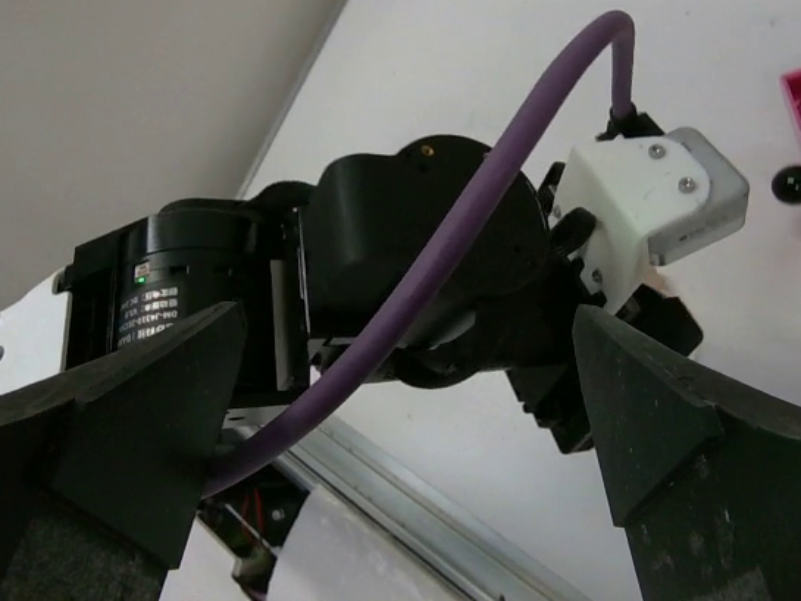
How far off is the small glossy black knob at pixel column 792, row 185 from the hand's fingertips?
About 386 mm
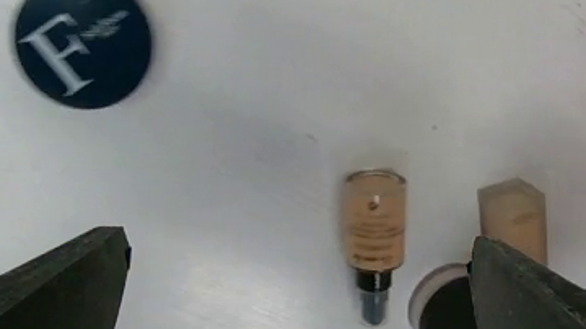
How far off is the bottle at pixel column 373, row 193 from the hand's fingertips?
About 215 mm
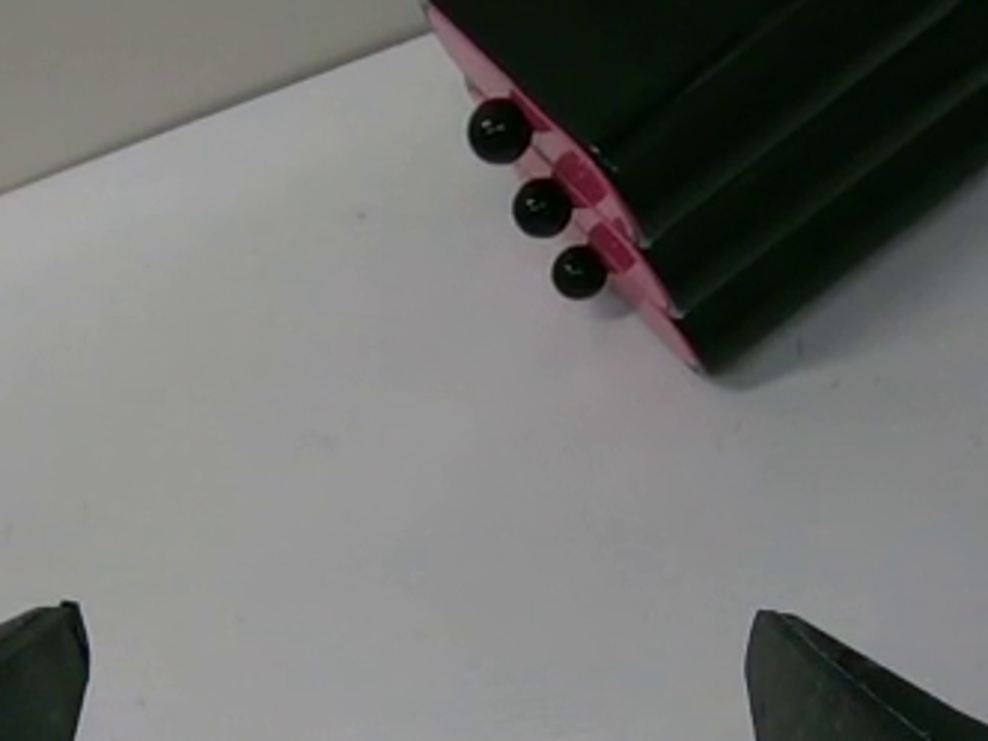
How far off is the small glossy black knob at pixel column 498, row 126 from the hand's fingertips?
About 425 mm
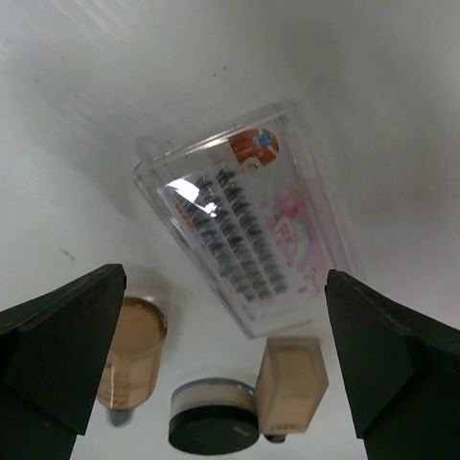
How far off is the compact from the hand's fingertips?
About 133 mm
